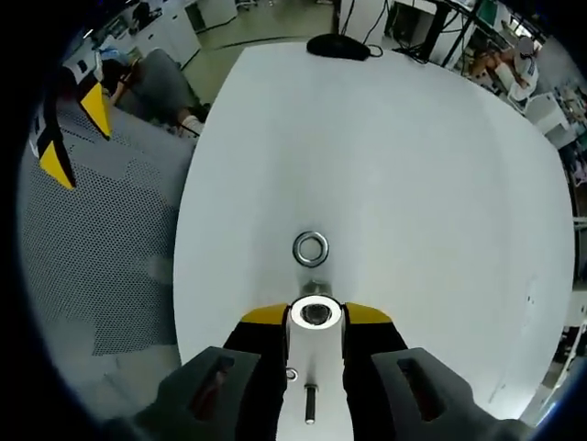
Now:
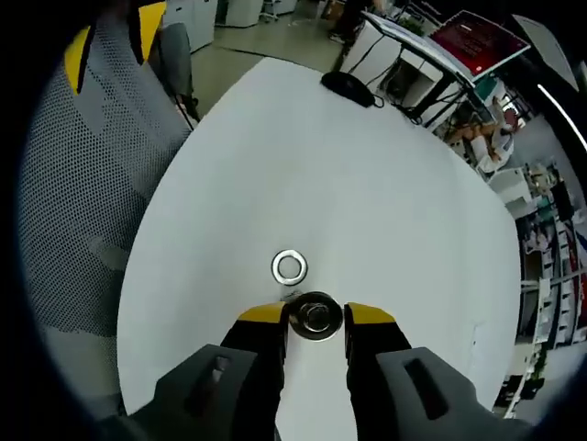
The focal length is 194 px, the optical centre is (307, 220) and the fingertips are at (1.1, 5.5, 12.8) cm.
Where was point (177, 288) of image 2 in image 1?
[217, 289]
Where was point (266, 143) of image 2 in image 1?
[266, 132]
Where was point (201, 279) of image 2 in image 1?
[234, 276]
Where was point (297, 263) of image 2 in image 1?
[318, 243]
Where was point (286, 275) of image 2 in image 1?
[309, 256]
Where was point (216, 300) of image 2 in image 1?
[250, 292]
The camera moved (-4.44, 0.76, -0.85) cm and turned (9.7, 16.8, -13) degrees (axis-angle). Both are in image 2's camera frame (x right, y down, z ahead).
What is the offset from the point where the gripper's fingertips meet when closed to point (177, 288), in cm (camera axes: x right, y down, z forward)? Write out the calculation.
In image 1: (217, 289)
Lens distortion: too large to triangulate
Depth by eye: about 14.7 cm
Right of the camera: about -12.5 cm
Down from the camera: about 6.6 cm
From the fingertips = (right, down, depth) - fingertips = (-12.5, 6.6, 14.7) - (1.1, 5.5, 12.8) = (-13.6, 1.1, 1.9) cm
If I closed now, would that point be between the fingertips? no
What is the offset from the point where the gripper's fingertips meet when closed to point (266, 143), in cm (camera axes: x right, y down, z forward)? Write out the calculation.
In image 1: (266, 132)
Lens distortion: small
Without the rotation = (266, 132) rotated by (-9.7, -16.8, 13) degrees = (225, 149)
Disparity in x = 225 - 266 = -41 px
Pixels from centre = 225 - 307 = -82 px
Depth = (focal length * move right - pixels from centre * move ahead) / disparity = (194 * (-4.44) - (-82) * (-0.85)) / (-41) = (-861.36 - 69.7) / (-41) = -931.06 / (-41) = 22.7 cm
Right of the camera: about -5.2 cm
Down from the camera: about -9.6 cm
From the fingertips = (right, down, depth) - fingertips = (-5.2, -9.6, 22.7) - (1.1, 5.5, 12.8) = (-6.3, -15.1, 9.9) cm
If I closed now, would that point be between the fingertips? no
